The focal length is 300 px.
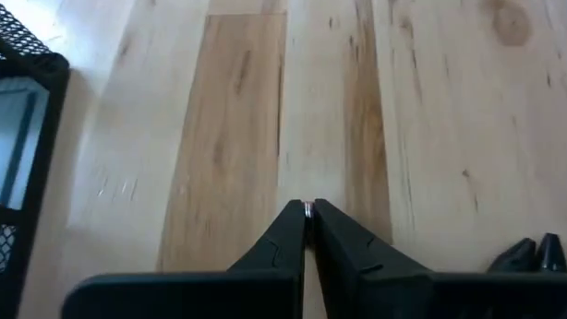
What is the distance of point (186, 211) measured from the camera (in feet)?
0.390

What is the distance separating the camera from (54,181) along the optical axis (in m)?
0.128

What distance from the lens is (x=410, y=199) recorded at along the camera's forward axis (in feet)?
0.376

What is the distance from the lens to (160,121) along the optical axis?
137 mm

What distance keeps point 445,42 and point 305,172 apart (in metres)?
0.096

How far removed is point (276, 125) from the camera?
0.431ft

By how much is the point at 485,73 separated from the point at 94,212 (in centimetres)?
18.0

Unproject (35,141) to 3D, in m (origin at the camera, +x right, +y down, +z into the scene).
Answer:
(-0.110, -0.008, 0.133)

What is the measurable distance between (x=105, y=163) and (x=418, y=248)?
13.2 cm

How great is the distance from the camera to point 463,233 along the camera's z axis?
10.8 centimetres

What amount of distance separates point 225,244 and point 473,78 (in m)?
0.130

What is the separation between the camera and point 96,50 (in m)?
0.158

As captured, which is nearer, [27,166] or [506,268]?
[506,268]

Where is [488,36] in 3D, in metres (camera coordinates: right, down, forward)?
(0.100, -0.060, 0.143)

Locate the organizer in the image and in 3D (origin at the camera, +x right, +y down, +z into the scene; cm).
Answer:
(17, 50), at (-11.9, -4.9, 13.4)

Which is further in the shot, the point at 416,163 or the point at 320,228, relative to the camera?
the point at 416,163

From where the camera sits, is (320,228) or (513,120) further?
(513,120)

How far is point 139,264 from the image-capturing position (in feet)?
0.367
